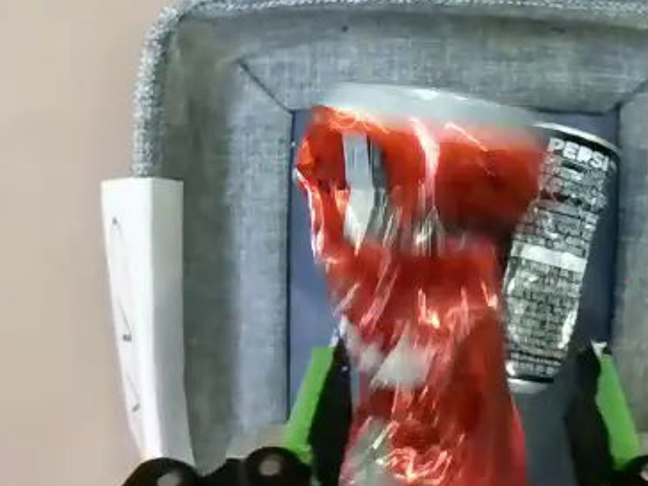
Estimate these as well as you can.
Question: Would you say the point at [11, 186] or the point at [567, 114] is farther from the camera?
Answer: the point at [11, 186]

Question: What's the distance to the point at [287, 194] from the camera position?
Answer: 31.0cm

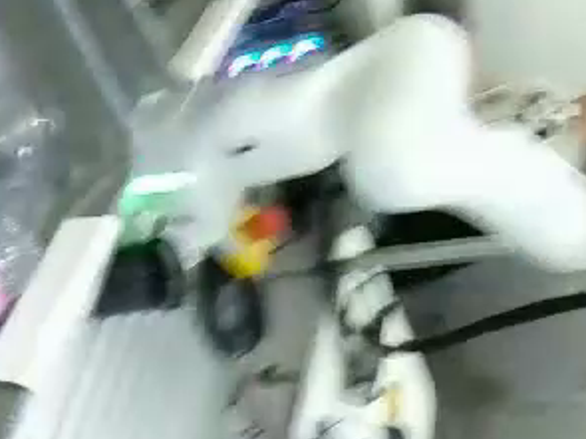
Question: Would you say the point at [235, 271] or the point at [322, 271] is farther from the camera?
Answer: the point at [322, 271]

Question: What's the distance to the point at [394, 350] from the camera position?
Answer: 137.4cm

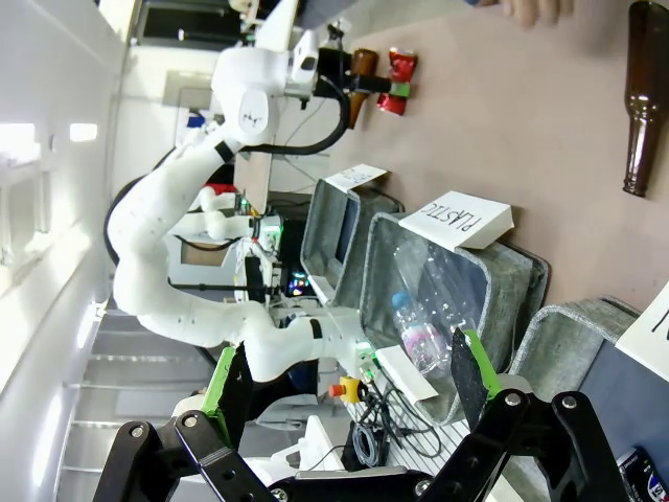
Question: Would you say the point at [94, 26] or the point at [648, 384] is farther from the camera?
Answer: the point at [94, 26]

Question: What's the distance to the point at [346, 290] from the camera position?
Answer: 71.6cm

